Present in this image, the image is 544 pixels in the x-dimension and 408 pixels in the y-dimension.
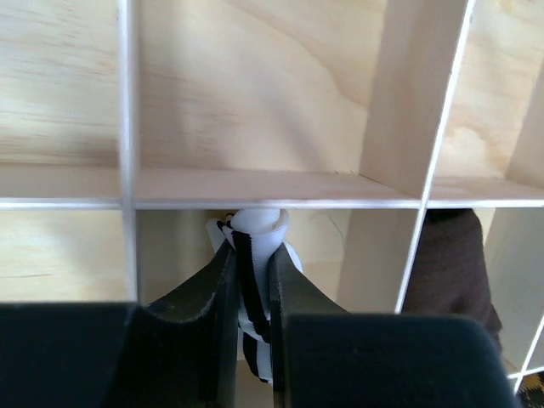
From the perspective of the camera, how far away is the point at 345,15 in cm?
14.6

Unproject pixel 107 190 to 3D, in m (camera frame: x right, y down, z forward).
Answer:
(-0.050, -0.005, 0.102)

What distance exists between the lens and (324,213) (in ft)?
0.571

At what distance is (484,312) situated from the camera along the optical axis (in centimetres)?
16.8

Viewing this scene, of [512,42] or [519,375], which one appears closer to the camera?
[512,42]

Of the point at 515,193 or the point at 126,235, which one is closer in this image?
the point at 126,235

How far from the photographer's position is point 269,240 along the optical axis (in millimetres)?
125

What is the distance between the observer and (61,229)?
0.136m

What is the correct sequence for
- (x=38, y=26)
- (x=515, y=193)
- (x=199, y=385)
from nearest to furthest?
(x=199, y=385) < (x=38, y=26) < (x=515, y=193)

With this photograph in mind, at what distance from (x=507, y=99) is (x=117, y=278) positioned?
0.757 feet

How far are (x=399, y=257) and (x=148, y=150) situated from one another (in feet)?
0.383

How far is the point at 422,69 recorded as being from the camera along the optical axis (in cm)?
13.3

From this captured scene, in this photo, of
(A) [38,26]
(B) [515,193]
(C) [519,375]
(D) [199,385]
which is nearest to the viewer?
(D) [199,385]

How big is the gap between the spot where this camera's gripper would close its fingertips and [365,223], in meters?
0.058

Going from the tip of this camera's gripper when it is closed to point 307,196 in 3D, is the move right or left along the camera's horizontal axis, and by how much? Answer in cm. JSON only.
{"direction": "right", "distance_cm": 1.9}

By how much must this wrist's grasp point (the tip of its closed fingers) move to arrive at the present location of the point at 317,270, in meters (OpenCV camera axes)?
(0.032, 0.018, 0.035)

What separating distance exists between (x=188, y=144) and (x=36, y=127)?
2.20 inches

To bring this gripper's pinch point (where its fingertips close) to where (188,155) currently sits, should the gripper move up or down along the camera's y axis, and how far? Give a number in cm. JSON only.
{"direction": "up", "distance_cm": 4.0}

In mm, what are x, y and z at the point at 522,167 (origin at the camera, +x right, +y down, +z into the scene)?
(153, -23, 200)

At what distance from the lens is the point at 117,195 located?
98 mm

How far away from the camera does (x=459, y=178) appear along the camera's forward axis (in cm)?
19.4

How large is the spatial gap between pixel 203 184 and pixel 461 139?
15.4 cm

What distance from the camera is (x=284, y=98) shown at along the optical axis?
0.149 metres

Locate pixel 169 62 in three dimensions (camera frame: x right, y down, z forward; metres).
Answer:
(-0.040, -0.057, 0.130)

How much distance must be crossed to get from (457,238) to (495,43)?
0.110m

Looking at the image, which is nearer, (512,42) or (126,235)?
(126,235)

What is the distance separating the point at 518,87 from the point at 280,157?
15.0cm
